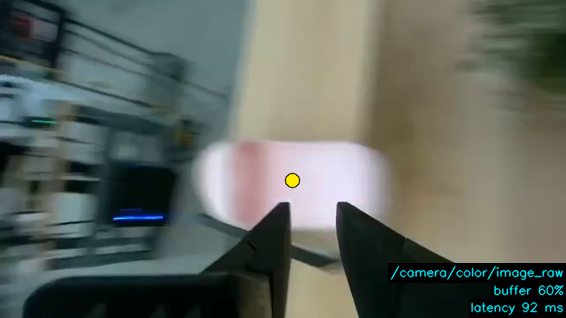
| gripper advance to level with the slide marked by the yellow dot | 0.154 m |
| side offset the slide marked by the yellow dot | left by 0.004 m |
